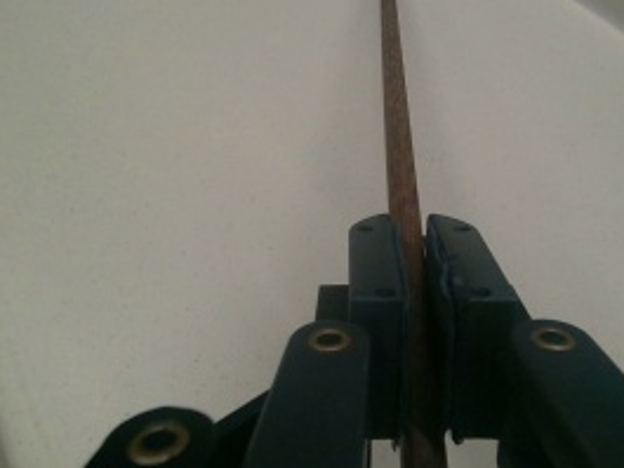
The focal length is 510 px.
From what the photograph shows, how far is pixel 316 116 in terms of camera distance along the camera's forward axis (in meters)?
0.19

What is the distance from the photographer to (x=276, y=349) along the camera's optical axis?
0.15m

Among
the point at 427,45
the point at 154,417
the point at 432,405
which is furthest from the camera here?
the point at 427,45

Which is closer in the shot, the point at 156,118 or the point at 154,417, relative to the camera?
the point at 154,417

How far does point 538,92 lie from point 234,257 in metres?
0.13

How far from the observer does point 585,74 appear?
0.612 ft

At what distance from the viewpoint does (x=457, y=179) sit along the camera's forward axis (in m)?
0.17

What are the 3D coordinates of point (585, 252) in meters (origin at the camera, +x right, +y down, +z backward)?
(0.084, 0.006, -0.150)

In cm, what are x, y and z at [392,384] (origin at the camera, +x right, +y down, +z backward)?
(1.2, 2.3, -7.8)

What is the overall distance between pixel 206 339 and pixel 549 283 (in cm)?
10.2

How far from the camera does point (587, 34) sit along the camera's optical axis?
197mm

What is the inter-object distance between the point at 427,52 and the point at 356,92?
35 mm

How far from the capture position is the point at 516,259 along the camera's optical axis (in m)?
0.15

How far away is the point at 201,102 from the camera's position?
0.20m

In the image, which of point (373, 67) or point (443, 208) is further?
point (373, 67)

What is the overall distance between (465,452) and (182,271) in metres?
0.10

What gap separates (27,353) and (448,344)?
0.419 feet

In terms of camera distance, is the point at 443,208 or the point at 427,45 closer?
the point at 443,208

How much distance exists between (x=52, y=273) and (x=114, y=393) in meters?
0.05

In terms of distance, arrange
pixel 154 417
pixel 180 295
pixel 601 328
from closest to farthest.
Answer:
pixel 154 417
pixel 601 328
pixel 180 295

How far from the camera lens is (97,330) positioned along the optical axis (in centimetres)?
15.5

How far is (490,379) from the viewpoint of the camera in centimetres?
7.6

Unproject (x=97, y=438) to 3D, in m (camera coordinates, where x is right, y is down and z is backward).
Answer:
(-0.055, 0.053, -0.140)
